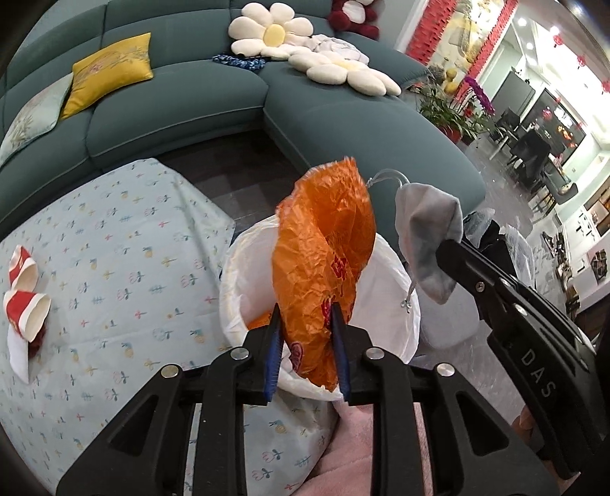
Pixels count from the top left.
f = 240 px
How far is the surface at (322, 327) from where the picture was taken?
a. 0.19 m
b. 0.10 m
b
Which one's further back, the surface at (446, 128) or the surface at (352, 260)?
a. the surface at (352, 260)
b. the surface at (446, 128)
b
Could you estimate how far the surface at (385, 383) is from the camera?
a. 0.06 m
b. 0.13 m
a
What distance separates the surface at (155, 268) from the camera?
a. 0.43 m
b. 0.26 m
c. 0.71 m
b
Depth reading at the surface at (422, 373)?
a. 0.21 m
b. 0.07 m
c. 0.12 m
b
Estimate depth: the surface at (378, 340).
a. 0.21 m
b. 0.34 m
b
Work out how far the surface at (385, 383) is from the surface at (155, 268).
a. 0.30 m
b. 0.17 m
a
